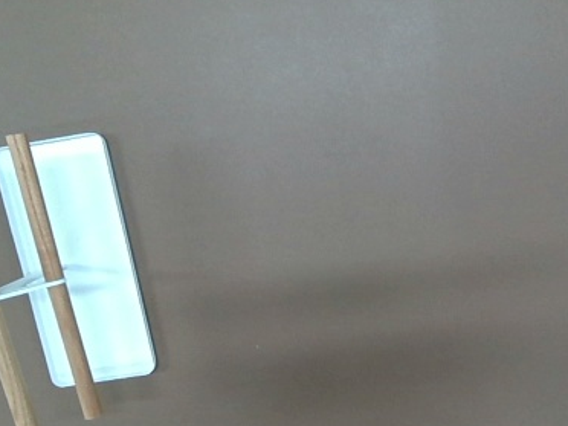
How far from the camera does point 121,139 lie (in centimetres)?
58.3

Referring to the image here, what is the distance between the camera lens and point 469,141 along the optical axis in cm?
54.5

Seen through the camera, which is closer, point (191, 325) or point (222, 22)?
point (222, 22)

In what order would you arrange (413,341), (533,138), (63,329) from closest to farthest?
(63,329)
(533,138)
(413,341)

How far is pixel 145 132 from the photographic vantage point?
1.901 ft

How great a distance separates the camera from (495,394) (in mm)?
571

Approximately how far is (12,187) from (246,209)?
0.727 feet

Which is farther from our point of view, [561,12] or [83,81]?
[83,81]

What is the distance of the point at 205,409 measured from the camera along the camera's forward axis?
607 millimetres

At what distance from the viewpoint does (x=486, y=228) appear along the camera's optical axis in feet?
1.81

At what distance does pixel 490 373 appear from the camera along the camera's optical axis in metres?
0.57

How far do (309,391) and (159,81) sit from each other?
0.33m

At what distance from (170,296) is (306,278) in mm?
136

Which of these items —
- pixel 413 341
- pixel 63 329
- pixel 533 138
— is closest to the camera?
pixel 63 329

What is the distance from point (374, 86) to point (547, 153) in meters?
0.17

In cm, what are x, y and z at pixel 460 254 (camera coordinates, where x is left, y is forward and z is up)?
(-17.2, 55.9, -4.0)

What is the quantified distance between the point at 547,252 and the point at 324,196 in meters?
0.22

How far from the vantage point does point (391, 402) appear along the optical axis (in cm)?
58.4

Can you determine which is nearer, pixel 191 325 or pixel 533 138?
pixel 533 138

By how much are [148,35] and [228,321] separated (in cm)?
27.8

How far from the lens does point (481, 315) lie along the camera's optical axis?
22.17 inches

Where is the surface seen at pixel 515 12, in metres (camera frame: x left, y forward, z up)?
(-0.210, 0.527, 0.182)

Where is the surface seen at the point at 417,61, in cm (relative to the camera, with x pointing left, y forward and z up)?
(-12.4, 54.3, 13.8)
